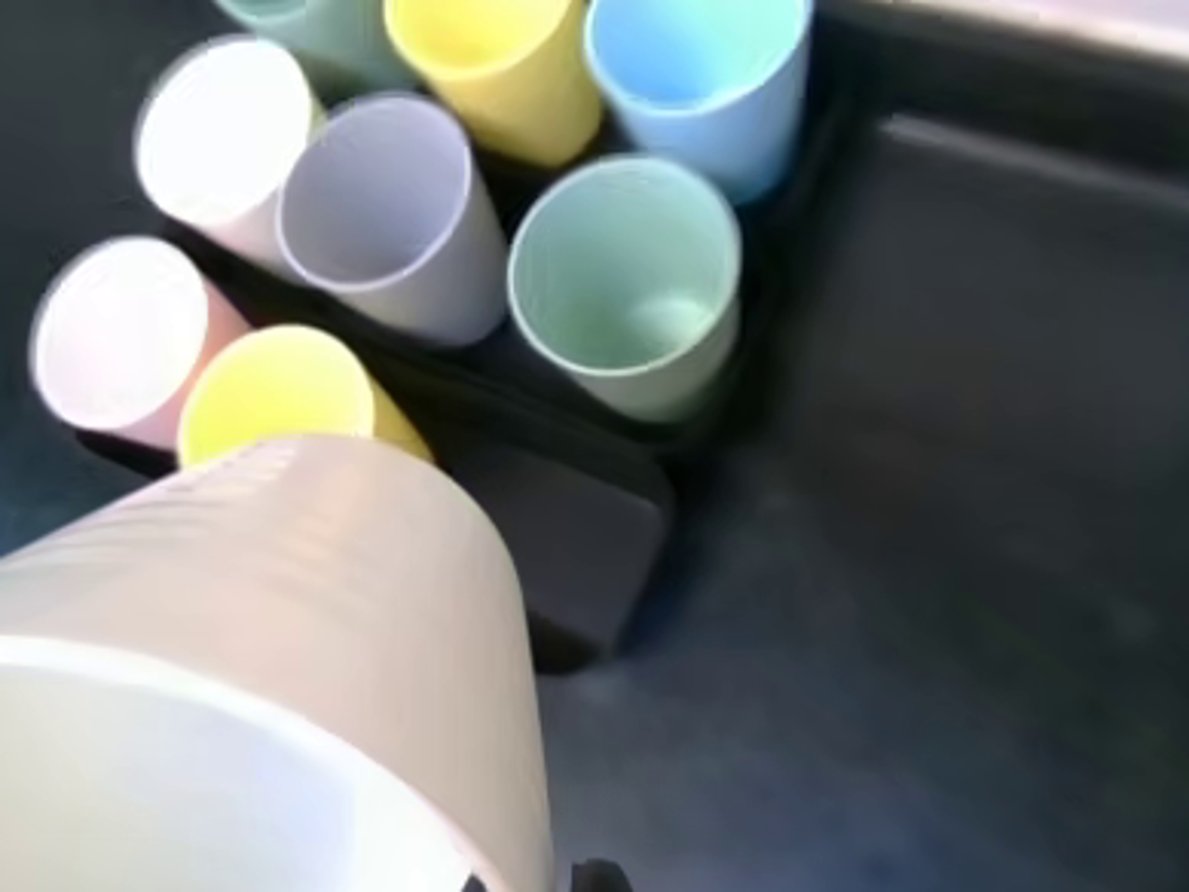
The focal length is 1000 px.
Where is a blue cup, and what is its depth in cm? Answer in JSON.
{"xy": [695, 62], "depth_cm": 34.7}
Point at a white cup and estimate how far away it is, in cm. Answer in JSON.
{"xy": [50, 856], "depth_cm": 12.9}
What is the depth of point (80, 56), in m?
0.508
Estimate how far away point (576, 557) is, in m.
0.388
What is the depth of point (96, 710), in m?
0.137
